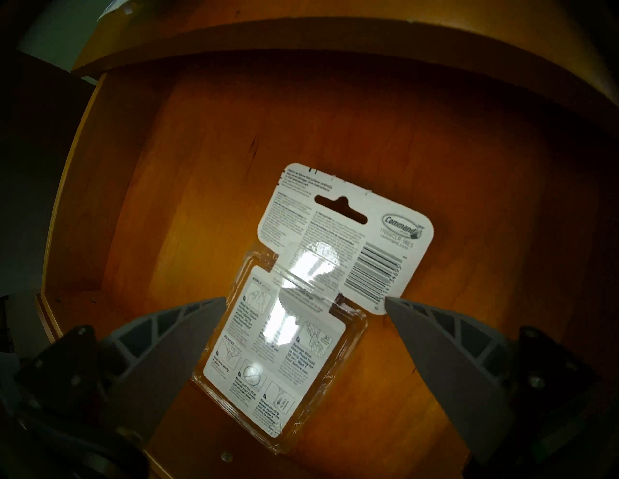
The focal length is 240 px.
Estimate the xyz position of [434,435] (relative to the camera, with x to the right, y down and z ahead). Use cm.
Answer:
(8.4, 12.8, 12.6)

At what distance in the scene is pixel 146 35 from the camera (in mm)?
113

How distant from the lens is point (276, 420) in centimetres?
13.5

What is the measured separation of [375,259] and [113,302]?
1.000 ft

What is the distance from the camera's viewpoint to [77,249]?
0.740 ft

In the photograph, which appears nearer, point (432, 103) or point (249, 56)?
point (432, 103)

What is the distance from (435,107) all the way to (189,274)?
238 millimetres

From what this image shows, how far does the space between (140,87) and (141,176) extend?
100 millimetres

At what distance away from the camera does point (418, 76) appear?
15.2 centimetres

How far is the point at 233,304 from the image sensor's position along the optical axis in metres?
0.157

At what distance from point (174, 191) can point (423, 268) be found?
232mm

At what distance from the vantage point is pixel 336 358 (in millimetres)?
127

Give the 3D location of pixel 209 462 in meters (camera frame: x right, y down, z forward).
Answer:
(-0.066, 0.154, 0.129)

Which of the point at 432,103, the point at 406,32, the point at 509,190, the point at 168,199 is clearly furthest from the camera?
the point at 168,199

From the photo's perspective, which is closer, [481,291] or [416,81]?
[481,291]

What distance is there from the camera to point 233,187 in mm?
201

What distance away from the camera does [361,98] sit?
166 mm

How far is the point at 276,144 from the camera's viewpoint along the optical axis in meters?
0.189

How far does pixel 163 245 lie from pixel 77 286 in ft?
0.459

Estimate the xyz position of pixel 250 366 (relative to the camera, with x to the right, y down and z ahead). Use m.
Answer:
(-0.036, 0.083, 0.145)

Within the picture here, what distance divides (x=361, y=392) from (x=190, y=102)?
30.8 centimetres

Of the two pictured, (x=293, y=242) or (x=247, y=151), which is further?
(x=247, y=151)

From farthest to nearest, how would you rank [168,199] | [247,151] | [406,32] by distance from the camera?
[168,199] → [247,151] → [406,32]
